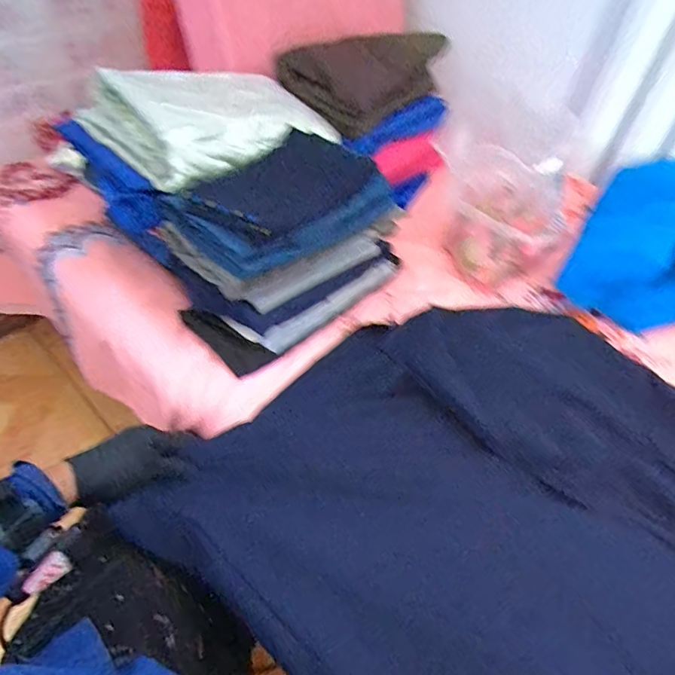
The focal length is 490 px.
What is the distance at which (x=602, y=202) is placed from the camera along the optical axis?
2.959ft

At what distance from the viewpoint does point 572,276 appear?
73.0 cm

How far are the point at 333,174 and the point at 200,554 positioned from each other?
482 millimetres

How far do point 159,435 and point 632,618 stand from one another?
0.480 meters

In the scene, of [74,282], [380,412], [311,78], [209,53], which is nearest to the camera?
[380,412]

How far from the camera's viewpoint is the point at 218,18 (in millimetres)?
895

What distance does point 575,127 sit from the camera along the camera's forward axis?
3.198 feet

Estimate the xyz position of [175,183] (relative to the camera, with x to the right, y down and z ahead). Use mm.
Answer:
(-202, -191, 607)

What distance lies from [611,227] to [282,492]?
69.7 cm

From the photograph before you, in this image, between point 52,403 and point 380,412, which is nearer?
point 380,412

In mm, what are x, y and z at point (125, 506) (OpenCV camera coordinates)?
(-200, 160, 462)

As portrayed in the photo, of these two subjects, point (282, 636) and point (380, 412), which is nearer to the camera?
point (282, 636)

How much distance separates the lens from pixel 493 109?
105.3 centimetres

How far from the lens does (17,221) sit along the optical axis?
30.17 inches

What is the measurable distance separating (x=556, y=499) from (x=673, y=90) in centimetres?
76.2

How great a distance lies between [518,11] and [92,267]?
1041 millimetres

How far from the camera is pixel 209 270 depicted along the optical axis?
61.2 cm

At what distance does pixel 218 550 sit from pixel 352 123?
2.239 feet

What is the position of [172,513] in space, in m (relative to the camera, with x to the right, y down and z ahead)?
(-0.161, 0.172, 0.479)

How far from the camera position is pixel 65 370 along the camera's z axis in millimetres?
1131

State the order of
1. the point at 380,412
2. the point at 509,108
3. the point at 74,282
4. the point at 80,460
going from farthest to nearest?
the point at 509,108 > the point at 74,282 > the point at 380,412 > the point at 80,460

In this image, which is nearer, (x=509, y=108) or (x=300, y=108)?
(x=300, y=108)

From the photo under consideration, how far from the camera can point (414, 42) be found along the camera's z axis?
84.1 cm
